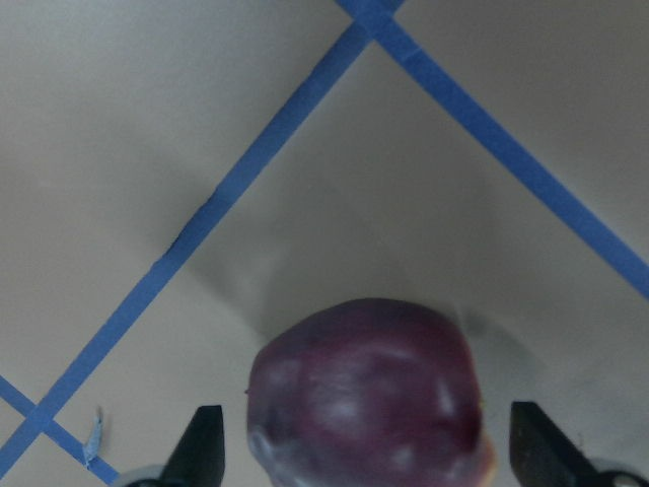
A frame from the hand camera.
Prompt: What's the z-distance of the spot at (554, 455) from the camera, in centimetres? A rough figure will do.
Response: 12 cm

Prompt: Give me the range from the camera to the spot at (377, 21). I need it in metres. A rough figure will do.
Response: 0.17 m

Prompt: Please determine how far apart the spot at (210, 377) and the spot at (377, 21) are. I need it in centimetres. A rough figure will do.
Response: 16 cm

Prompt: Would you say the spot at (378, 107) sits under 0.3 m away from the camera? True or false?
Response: True

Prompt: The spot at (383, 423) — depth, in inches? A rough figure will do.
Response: 7 in

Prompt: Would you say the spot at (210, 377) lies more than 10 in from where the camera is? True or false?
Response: False

